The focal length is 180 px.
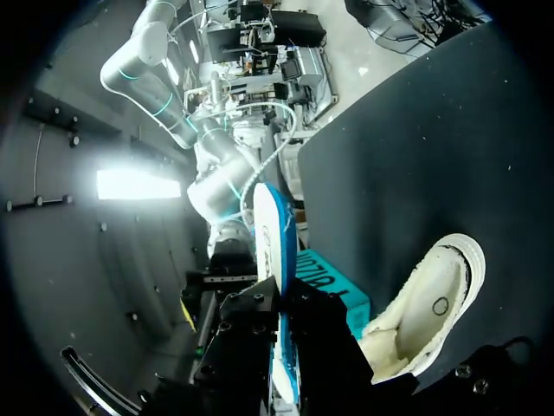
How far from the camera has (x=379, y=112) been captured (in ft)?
0.692

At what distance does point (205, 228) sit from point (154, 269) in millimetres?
3016

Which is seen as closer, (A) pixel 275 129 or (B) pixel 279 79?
(A) pixel 275 129

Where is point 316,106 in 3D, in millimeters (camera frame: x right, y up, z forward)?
(353, 1230, 1787)

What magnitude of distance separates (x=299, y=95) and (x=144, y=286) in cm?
375.2

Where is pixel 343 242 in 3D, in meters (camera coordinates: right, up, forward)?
(0.141, -0.067, 0.426)

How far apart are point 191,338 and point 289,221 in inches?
159.62

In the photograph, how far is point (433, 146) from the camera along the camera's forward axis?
14.0 cm

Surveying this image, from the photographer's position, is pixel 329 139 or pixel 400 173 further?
pixel 329 139

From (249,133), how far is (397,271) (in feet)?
17.005

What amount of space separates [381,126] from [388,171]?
2.62 inches

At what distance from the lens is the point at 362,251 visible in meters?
0.341

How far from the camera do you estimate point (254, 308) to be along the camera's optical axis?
8.1 cm

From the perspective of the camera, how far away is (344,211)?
1.300ft

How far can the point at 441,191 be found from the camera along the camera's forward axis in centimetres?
14.5

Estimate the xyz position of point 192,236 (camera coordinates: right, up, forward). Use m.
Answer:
(-3.273, -0.754, 5.848)

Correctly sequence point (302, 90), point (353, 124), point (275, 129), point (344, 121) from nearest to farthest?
point (353, 124) → point (344, 121) → point (275, 129) → point (302, 90)

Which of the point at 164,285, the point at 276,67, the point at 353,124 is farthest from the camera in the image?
the point at 164,285

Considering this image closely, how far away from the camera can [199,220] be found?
5877mm

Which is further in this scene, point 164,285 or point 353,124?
point 164,285

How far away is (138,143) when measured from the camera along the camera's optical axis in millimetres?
2619

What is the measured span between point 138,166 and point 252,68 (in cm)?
284.5

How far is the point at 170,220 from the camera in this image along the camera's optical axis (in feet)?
14.357
